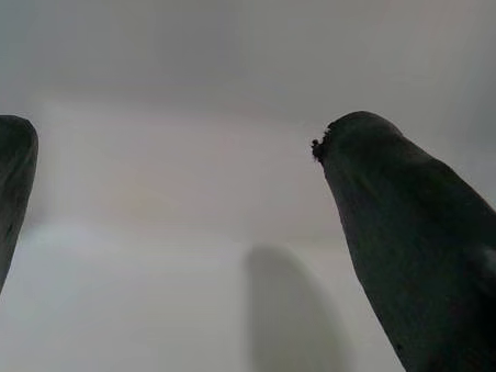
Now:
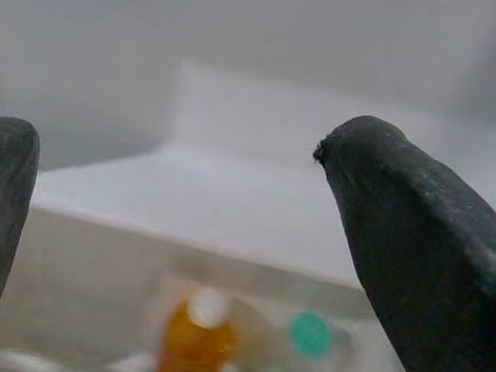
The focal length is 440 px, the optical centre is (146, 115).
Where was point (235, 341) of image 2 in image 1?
out of view
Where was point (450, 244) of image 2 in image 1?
on the gripper
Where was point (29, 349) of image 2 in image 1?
out of view
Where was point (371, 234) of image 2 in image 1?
on the gripper
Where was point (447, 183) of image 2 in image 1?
on the gripper
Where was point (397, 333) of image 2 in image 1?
on the gripper
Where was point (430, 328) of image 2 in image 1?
on the gripper
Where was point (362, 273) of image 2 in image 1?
on the gripper
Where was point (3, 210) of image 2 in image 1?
on the gripper
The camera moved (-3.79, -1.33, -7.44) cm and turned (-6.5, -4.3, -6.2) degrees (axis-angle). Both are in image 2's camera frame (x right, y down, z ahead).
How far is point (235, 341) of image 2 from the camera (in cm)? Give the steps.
Match in image 1: out of view, so can't triangulate
Estimated depth ≈ 35.6 cm
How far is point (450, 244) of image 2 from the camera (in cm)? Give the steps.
Match in image 1: it moves with the camera, so can't triangulate
Estimated depth ≈ 6.0 cm
